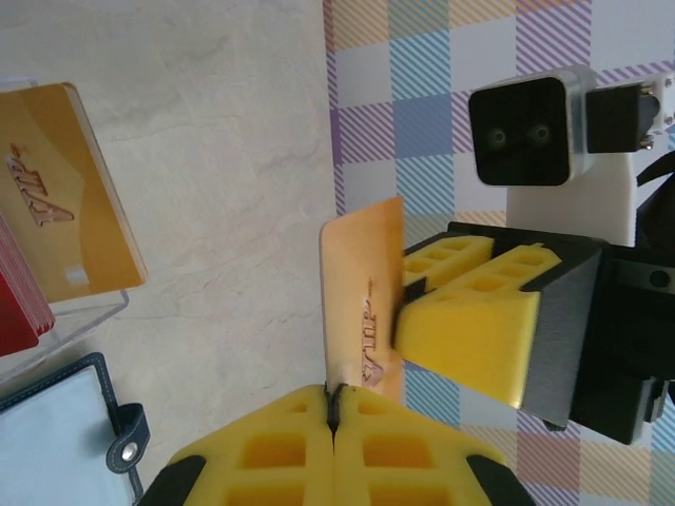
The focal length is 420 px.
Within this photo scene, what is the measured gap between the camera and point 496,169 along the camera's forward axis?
173mm

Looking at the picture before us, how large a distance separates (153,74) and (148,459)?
0.891 ft

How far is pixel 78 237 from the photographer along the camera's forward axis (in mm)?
172

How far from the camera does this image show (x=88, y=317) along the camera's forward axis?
0.803 feet

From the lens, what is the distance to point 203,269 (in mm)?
342

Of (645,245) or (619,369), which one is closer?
(619,369)

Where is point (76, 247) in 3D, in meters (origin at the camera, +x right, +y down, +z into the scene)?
(-0.108, -0.003, 0.173)

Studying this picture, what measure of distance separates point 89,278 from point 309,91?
0.426m

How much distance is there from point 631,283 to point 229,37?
0.368 meters

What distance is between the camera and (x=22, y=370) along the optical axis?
0.211 meters

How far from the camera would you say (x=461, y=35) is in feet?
1.931

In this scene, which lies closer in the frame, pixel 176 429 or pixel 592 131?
pixel 592 131

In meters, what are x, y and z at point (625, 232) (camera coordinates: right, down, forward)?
(0.111, -0.008, 0.155)

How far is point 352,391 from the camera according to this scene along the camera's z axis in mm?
85

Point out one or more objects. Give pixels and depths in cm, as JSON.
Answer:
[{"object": "card", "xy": [364, 285], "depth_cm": 10.5}]

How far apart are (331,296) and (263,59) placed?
40.4 cm

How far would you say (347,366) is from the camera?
0.321 ft

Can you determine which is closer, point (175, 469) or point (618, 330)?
point (175, 469)
